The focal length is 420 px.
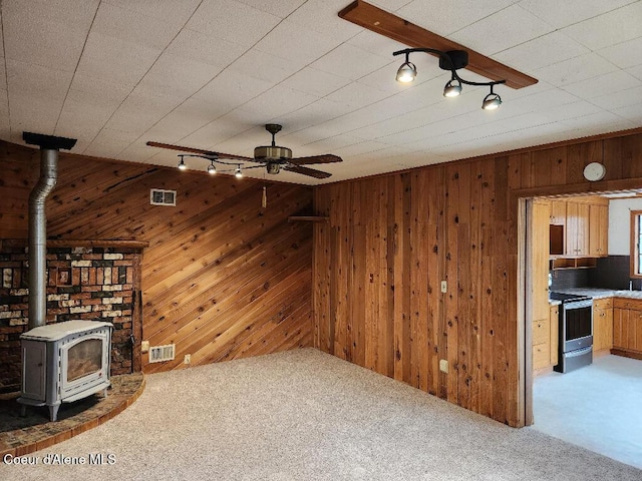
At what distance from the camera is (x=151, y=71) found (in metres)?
2.17

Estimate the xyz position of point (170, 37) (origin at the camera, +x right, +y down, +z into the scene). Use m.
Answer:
(-0.64, -0.86, 1.80)

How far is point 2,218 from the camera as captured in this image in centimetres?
412

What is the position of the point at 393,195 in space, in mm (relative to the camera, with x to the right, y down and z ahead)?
(881, -540, 5125)

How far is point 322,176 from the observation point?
367 cm

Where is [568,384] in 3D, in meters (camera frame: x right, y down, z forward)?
(2.92, 1.70, 5.00)

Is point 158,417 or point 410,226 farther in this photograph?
point 410,226

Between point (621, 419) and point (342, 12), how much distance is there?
4459mm

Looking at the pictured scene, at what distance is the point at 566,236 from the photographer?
616 cm

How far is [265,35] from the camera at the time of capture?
5.81ft

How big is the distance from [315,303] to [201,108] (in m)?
4.18

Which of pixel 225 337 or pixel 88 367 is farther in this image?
pixel 225 337

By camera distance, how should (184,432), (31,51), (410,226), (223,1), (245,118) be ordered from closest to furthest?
(223,1), (31,51), (245,118), (184,432), (410,226)

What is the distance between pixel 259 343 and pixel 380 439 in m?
2.84

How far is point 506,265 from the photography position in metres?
3.89

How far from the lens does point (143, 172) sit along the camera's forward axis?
5000 millimetres

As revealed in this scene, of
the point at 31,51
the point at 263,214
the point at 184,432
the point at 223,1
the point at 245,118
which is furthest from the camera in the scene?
the point at 263,214

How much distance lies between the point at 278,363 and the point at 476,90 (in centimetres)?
433

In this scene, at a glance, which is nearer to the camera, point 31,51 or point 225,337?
point 31,51

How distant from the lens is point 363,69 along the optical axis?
211cm

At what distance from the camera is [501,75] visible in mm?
2084

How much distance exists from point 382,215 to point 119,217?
3111 millimetres

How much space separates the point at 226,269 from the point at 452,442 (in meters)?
3.44
